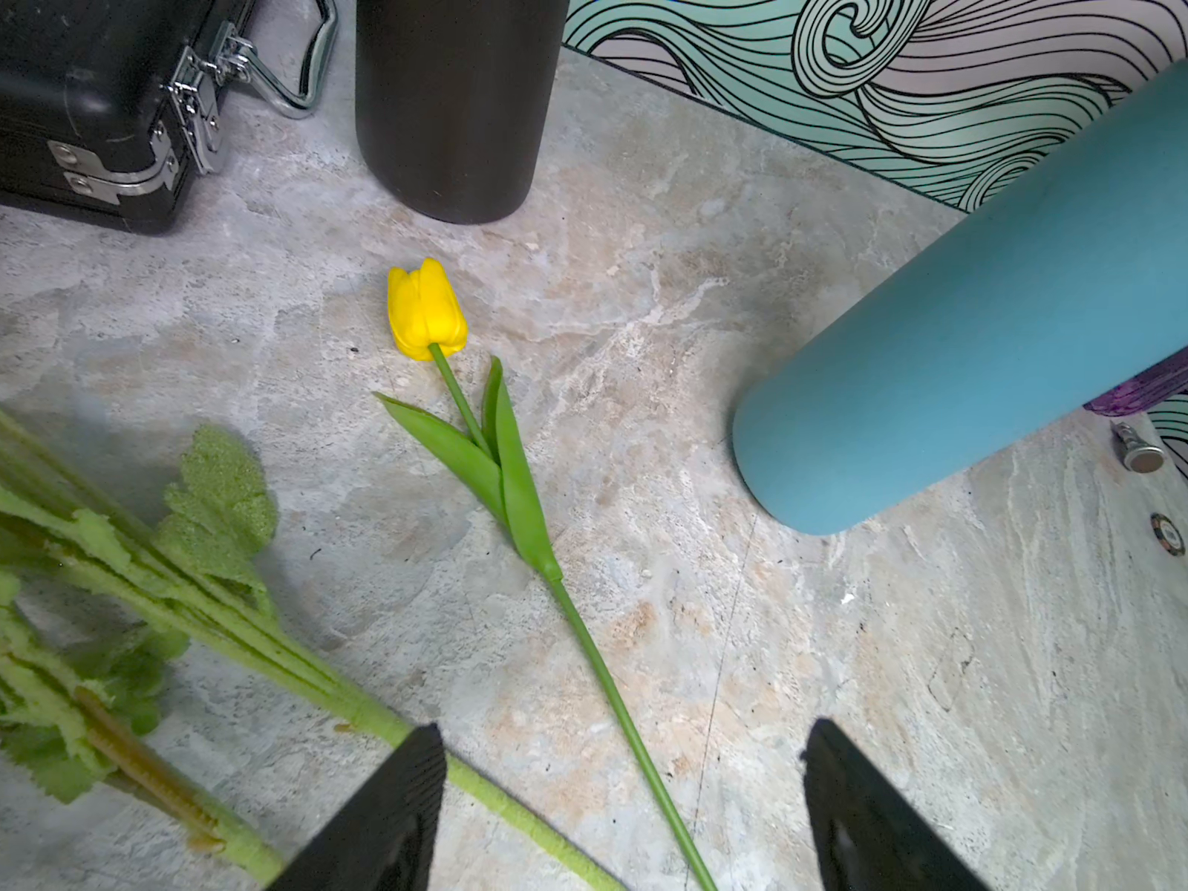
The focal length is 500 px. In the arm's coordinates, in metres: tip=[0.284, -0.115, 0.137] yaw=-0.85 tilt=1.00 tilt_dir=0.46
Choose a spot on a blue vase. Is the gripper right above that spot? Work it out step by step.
Blue vase: at (1160, 224)
Going straight down, the gripper lands at: (502, 736)
Error right in the image ~ 0.146 m
Error up in the image ~ 0.126 m
Image right, in the arm's axes = (cos(yaw), sin(yaw)) = (cos(-0.85), sin(-0.85)) = (0.660, -0.751)
Image up, in the arm's axes = (-sin(yaw), cos(yaw)) = (0.751, 0.660)
Move = error right * image right + error up * image up = 0.146 * (0.660, -0.751) + 0.126 * (0.751, 0.660) = (0.191, -0.026) m
New position = tip + move = (0.284, -0.115) + (0.191, -0.026) = (0.475, -0.141) m
Distance to move = sqrt(0.191**2 + (-0.026)**2) = 0.193 m
Lined up (within 0.02 m)? 0.193 >= 0.02, so no
